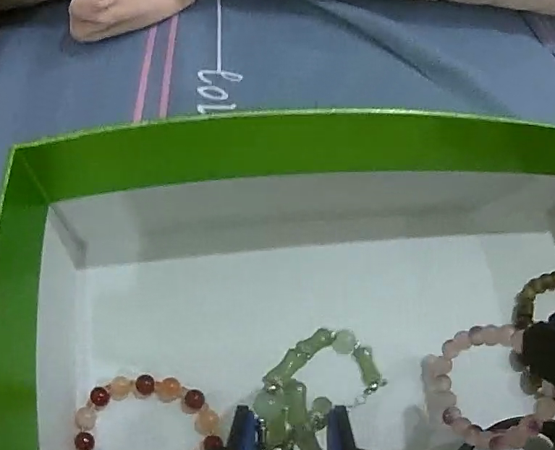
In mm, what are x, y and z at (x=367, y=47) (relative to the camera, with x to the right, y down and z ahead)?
(59, -123, 283)

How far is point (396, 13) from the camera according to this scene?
30.6 centimetres

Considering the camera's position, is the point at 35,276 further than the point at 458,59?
No

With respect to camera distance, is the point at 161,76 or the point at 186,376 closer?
the point at 186,376

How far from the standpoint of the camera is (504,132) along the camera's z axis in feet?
0.523

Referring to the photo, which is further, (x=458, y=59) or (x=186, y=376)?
(x=458, y=59)

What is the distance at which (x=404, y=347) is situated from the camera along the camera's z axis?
18.1 centimetres

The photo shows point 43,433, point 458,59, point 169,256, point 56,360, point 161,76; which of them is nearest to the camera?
point 43,433

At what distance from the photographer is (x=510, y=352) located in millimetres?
183

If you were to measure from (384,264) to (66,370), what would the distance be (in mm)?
145

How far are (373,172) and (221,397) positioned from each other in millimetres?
108

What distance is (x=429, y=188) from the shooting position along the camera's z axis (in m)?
0.188

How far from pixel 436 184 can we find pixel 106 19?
0.224 metres

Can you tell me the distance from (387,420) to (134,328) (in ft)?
0.367

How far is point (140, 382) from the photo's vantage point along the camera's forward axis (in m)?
0.160

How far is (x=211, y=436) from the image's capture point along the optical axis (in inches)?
6.01

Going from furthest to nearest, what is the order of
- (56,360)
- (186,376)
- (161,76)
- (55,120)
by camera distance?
(161,76), (55,120), (186,376), (56,360)

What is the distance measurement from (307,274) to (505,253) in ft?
0.348

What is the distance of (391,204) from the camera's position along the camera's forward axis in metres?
0.195

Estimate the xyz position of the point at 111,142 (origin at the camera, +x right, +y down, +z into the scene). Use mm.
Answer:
(-55, -29, 140)

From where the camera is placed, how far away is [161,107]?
24.1cm

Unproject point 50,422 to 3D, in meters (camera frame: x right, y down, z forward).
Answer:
(-0.080, 0.065, 0.128)
